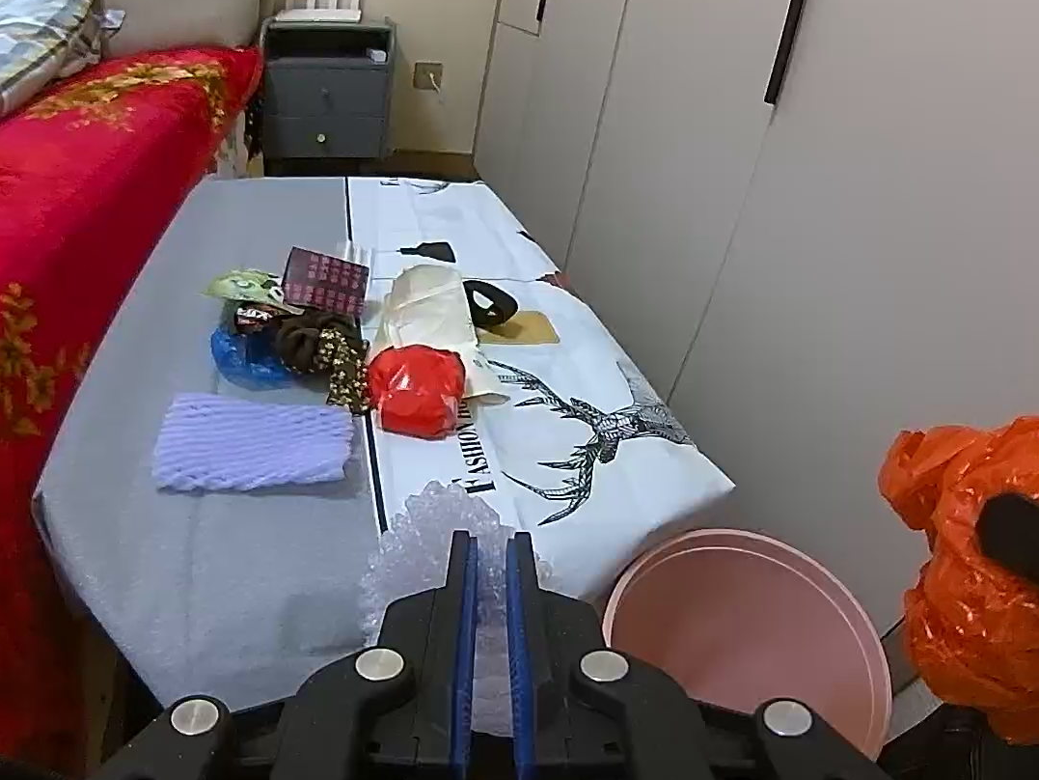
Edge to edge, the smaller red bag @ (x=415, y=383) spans 2.8 inches.
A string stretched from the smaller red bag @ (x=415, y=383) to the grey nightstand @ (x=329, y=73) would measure 47.1 inches.
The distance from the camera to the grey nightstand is 49.8 inches.
